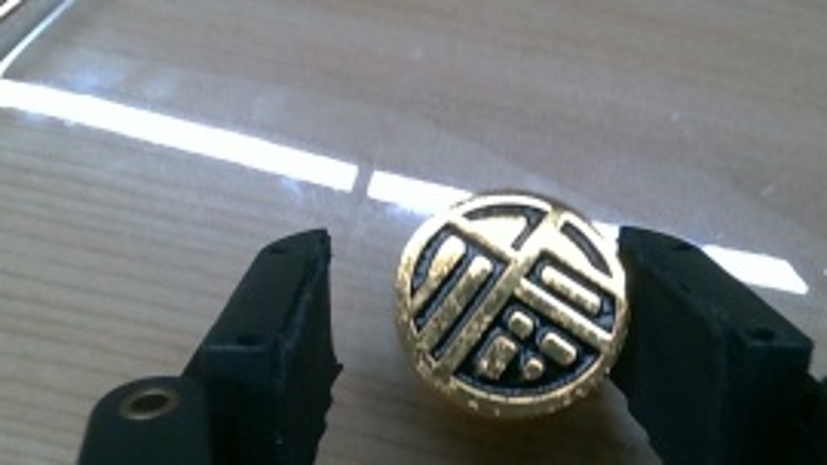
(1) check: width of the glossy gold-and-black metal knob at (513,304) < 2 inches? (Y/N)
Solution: Y
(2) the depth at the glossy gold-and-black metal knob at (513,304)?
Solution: About 8.2 centimetres from the camera.
